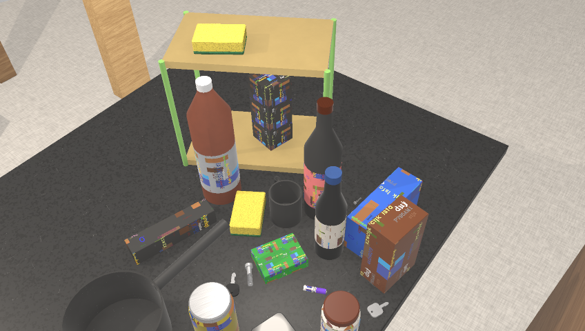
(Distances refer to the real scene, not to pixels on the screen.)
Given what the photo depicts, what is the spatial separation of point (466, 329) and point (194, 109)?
121.8cm

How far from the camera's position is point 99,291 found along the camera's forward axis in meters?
0.942

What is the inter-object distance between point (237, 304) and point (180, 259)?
0.481ft

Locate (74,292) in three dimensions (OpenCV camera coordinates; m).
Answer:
(-0.426, 0.248, 1.007)

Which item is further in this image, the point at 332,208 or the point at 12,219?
the point at 12,219

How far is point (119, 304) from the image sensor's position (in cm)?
98.3

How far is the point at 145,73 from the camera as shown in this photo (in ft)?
8.420

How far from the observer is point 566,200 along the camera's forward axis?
205.4 centimetres

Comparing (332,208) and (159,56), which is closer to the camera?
(332,208)

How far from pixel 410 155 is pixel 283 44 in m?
0.426

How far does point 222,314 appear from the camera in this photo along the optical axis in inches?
32.81

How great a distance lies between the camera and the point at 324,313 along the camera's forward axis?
2.687ft

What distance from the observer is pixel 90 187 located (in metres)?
1.194

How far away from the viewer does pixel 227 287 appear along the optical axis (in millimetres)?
1006

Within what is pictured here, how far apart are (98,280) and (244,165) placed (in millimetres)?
430

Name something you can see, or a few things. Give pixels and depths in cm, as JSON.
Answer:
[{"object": "bottle", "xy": [330, 216], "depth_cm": 94.8}, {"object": "key", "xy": [376, 309], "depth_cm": 96.9}, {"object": "sponge", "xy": [248, 214], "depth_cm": 109.2}]

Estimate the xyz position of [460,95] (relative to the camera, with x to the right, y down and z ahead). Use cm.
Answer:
(82.1, -34.2, 251.6)

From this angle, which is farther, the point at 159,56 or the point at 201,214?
the point at 159,56
